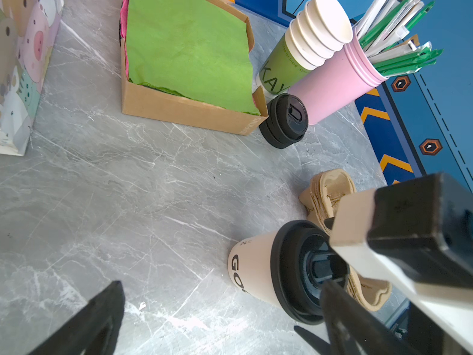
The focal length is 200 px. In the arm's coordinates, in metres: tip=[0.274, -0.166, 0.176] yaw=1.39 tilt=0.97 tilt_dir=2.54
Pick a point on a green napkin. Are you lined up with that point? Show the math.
Green napkin: at (187, 44)
Spot straight below the gripper: (151, 275)
Offset right in the picture ≈ 0.004 m
Offset up in the picture ≈ 0.287 m
Picture right, in the arm's axes = (cos(yaw), sin(yaw)) = (cos(1.39), sin(1.39)) = (0.180, 0.984)
Picture up, in the arm's axes = (-sin(yaw), cos(yaw)) = (-0.984, 0.180)
Move = offset right × picture right + offset up × picture up = 0.004 × (0.180, 0.984) + 0.287 × (-0.984, 0.180) = (-0.282, 0.056) m
Goal = tip + move = (0.274, -0.166) + (-0.282, 0.056) = (-0.008, -0.110) m
Distance to move = √((-0.282)² + 0.056²) = 0.288 m
Lined up (within 0.02 m)? 0.288 ≥ 0.02, so no
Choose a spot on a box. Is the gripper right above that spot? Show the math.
Box: at (149, 103)
Spot straight below the gripper: (151, 275)
Offset right in the picture ≈ -0.033 m
Offset up in the picture ≈ 0.184 m
Picture right, in the arm's axes = (cos(yaw), sin(yaw)) = (cos(1.39), sin(1.39)) = (0.180, 0.984)
Picture up, in the arm's axes = (-sin(yaw), cos(yaw)) = (-0.984, 0.180)
Move = offset right × picture right + offset up × picture up = -0.033 × (0.180, 0.984) + 0.184 × (-0.984, 0.180) = (-0.187, 0.001) m
Goal = tip + move = (0.274, -0.166) + (-0.187, 0.001) = (0.087, -0.165) m
Distance to move = √((-0.187)² + 0.001²) = 0.187 m
Lined up (within 0.02 m)? 0.187 ≥ 0.02, so no
